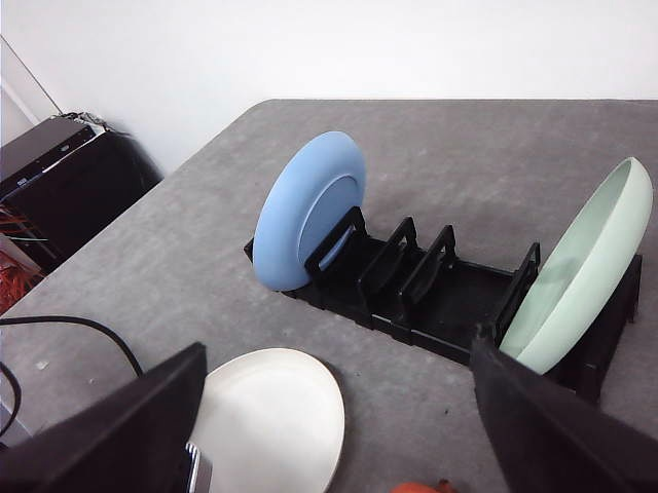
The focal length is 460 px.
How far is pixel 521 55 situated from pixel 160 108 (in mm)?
1138

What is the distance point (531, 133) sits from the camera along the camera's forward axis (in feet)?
2.229

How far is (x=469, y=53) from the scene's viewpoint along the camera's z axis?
0.755 meters

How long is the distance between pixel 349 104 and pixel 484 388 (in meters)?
0.906

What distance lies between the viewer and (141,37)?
1245mm

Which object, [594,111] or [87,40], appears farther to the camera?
[87,40]

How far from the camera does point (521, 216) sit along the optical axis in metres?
0.569

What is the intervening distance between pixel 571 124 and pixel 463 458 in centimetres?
49.5

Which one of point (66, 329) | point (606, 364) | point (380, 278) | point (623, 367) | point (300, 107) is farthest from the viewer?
point (300, 107)

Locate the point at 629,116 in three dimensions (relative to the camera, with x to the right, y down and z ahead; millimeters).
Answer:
(394, -174, 631)

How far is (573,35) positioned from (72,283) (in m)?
0.879

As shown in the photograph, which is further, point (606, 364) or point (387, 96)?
point (387, 96)

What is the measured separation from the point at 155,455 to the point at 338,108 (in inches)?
36.41

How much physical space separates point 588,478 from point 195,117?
57.20 inches

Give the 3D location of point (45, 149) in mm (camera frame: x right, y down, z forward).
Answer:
(-1022, -335, 1635)

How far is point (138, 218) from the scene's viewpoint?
909 millimetres

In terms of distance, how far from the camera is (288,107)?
3.457ft

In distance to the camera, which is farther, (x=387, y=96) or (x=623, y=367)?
(x=387, y=96)

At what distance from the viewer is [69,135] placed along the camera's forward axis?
167.3 cm

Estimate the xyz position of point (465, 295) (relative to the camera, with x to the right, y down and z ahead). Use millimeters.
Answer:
(138, 55, 505)

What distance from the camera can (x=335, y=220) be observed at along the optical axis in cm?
54.3

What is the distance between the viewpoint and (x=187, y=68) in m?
1.229

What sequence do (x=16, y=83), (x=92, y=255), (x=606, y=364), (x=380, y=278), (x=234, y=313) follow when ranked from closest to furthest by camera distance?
(x=606, y=364) → (x=380, y=278) → (x=234, y=313) → (x=92, y=255) → (x=16, y=83)
